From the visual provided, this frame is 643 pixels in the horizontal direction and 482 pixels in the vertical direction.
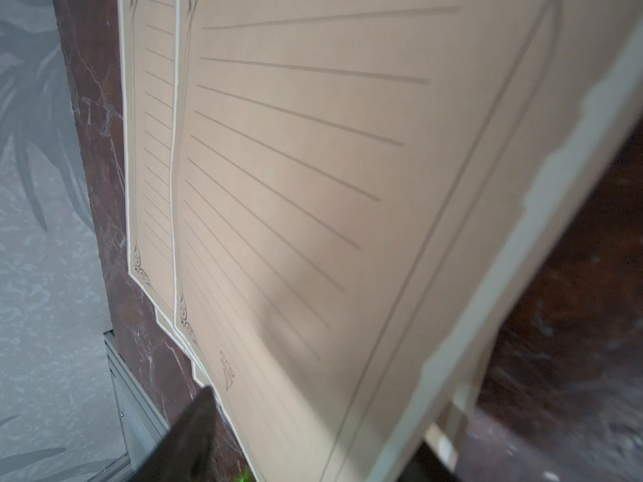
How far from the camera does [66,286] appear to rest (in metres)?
0.355

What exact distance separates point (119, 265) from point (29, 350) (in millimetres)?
219

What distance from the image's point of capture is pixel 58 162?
31.3cm

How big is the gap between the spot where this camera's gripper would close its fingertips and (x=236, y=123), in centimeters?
10.7

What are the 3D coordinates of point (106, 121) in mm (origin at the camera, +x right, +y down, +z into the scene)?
(-199, -102, 228)

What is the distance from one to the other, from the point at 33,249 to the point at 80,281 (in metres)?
0.073

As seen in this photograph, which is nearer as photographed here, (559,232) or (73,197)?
(559,232)

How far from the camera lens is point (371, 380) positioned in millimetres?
103

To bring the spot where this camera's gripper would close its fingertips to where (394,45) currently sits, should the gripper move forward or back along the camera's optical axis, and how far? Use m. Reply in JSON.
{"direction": "back", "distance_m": 0.023}

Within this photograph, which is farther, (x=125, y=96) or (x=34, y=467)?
(x=34, y=467)

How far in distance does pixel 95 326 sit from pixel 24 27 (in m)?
0.380

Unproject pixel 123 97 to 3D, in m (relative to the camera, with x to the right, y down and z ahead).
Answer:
(-0.153, -0.103, 0.193)

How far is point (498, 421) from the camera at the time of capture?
9.6 cm

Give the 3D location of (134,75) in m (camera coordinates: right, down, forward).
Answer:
(-0.132, -0.108, 0.176)

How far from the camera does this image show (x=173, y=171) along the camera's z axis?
17.1 cm

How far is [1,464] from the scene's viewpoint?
0.346 meters

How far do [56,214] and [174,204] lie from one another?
29.1cm

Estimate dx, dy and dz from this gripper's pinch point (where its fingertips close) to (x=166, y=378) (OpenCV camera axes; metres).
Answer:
(-0.161, 0.089, 0.184)

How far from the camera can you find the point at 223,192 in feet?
0.450

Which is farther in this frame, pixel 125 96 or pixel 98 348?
pixel 98 348

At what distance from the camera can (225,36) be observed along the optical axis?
0.114m

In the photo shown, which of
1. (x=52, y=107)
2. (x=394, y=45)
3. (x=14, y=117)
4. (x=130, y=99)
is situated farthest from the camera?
(x=52, y=107)

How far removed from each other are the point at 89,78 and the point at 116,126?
6.3cm

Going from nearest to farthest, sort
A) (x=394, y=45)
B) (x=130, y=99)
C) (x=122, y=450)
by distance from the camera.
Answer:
(x=394, y=45)
(x=130, y=99)
(x=122, y=450)

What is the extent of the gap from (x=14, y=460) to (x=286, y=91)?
0.640 metres

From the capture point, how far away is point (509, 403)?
0.093m

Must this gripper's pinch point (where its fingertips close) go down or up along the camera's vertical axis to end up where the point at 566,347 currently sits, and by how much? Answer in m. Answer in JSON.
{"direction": "up", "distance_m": 0.024}
